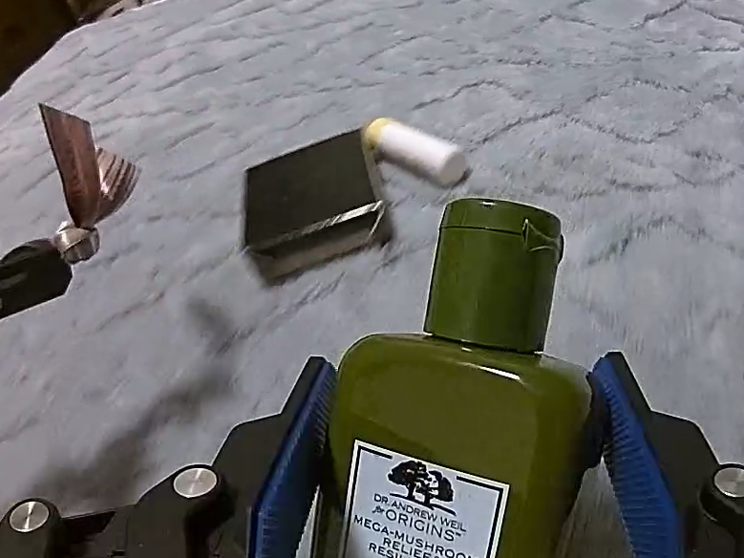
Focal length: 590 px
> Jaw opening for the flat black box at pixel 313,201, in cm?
7.1
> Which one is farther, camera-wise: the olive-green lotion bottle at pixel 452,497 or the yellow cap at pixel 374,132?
yellow cap
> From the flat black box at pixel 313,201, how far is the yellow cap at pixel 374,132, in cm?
6.0
